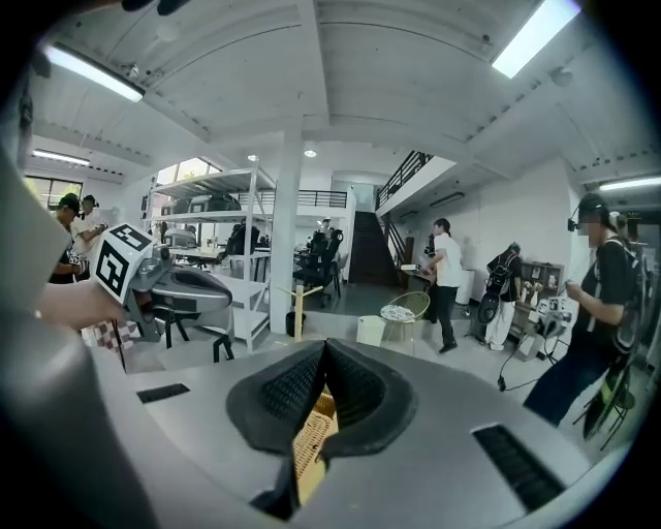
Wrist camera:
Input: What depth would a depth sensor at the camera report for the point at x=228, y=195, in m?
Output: Around 1.53 m.
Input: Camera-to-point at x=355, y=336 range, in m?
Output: Around 1.96 m.
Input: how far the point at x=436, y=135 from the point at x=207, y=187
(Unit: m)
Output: Close to 3.11 m.
